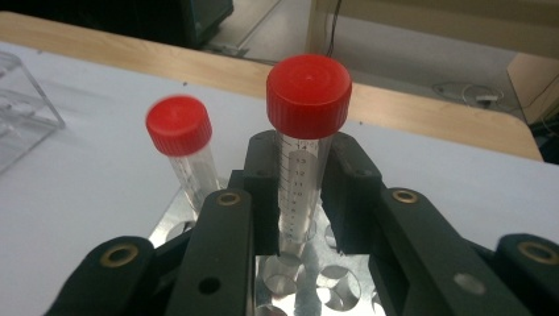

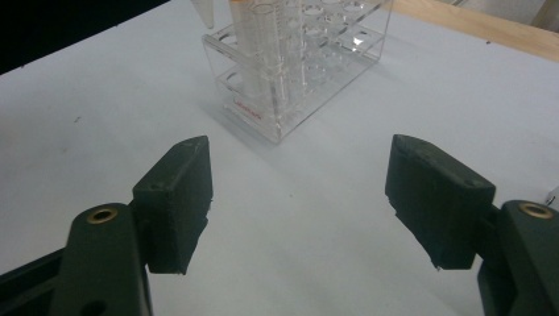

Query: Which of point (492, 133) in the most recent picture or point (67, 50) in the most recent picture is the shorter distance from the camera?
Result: point (492, 133) in the most recent picture
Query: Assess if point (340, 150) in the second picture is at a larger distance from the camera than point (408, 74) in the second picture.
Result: no
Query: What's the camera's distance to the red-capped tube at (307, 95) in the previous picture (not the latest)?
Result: 2.3 inches
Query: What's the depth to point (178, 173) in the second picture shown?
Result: 3.0 inches
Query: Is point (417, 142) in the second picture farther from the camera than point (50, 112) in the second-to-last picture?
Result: no
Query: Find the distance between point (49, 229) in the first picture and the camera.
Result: 8.1 inches
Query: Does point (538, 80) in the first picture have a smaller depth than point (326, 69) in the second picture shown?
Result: no
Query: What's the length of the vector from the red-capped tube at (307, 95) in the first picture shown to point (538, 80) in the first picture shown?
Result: 74.6 inches
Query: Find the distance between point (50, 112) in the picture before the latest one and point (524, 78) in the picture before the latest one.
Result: 81.1 inches
